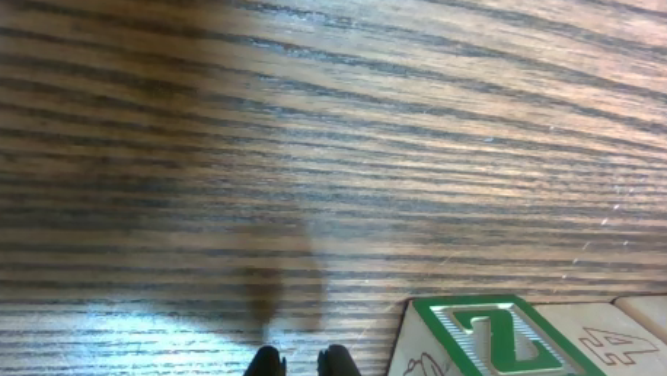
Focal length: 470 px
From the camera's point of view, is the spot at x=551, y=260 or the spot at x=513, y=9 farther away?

the spot at x=551, y=260

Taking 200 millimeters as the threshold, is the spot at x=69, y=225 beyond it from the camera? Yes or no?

no

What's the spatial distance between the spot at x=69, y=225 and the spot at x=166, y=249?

17 millimeters

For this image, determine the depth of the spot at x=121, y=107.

74 millimeters

